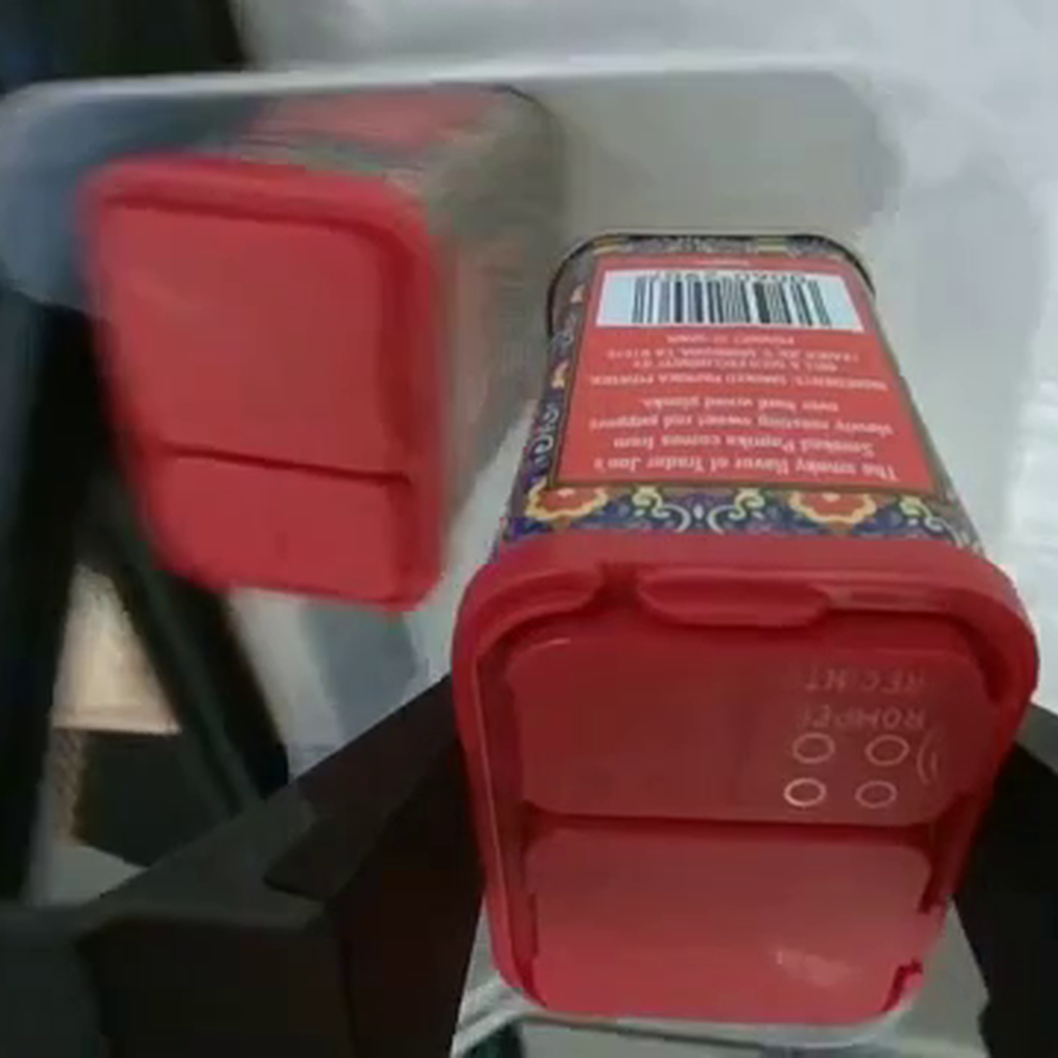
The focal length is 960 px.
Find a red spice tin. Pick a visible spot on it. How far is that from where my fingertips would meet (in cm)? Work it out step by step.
Where the fingertips would meet: pixel (714, 705), depth ≈ 11.0 cm
Red spice tin: pixel (721, 706), depth ≈ 7.3 cm
Forward = object depth - fingertip depth = 7.3 - 11.0 = -3.7 cm
Right of the fingertips ≈ -0.3 cm
Down from the fingertips ≈ -0.6 cm
Total distance = sqrt(forward^2 + right^2 + down^2) = sqrt((-3.7)^2 + (-0.3)^2 + (-0.6)^2) = 3.8 cm
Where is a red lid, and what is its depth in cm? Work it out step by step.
Position in the image: (533, 739)
Edges: (473, 770), (987, 787)
Span in pixels = sqrt((987 - 473)^2 + (787 - 770)^2) = 514 px
True span ≈ 4.3 cm
Distance from the camera = focal length * true span / span in pixels = 960 * 4.3 / 514 = 8.0 cm
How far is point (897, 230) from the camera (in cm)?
19.6
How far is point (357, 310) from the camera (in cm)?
12.4
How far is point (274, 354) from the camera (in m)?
0.129
